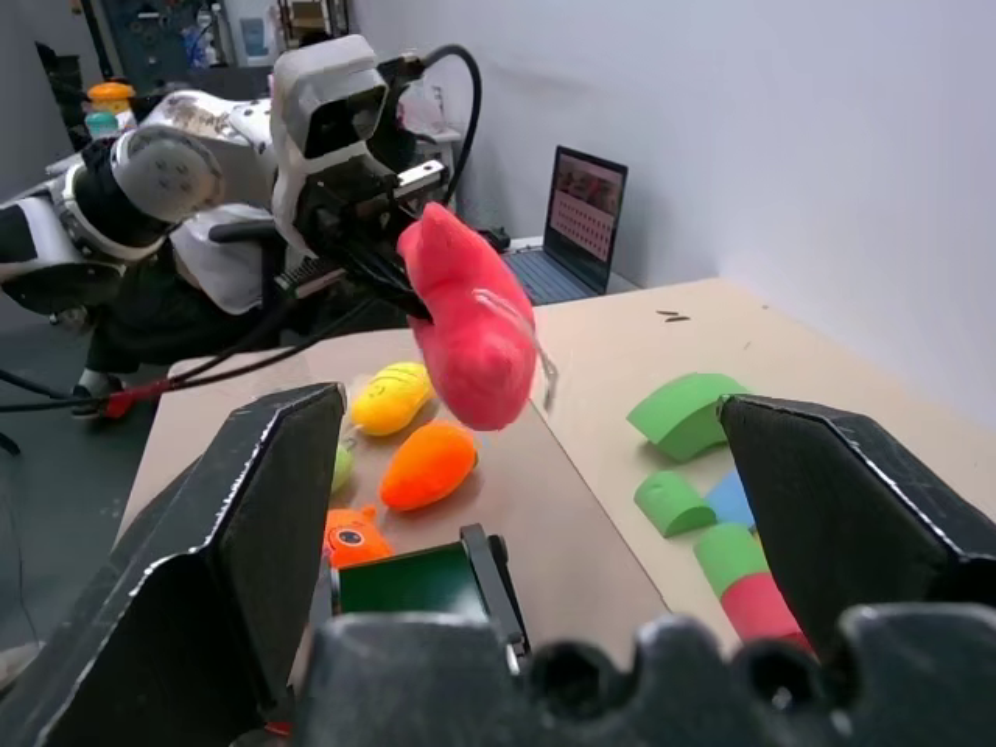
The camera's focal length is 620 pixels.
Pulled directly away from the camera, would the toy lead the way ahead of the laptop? no
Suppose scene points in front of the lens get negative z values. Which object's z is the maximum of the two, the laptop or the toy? the toy
